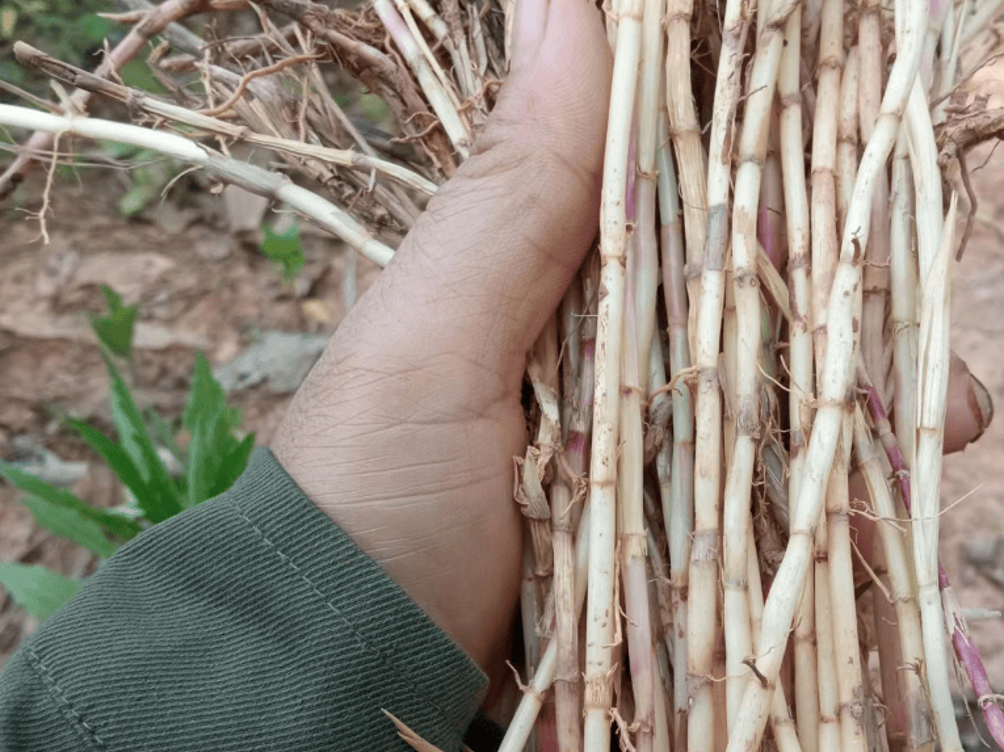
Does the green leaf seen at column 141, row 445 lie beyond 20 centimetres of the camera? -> yep
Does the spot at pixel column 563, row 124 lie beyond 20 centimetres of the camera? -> yep
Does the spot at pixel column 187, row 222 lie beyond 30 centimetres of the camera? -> yep
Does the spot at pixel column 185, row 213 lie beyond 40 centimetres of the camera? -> yep
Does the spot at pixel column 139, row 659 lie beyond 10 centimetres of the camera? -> yep
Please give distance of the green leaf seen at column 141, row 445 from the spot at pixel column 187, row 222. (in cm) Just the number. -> 19.9
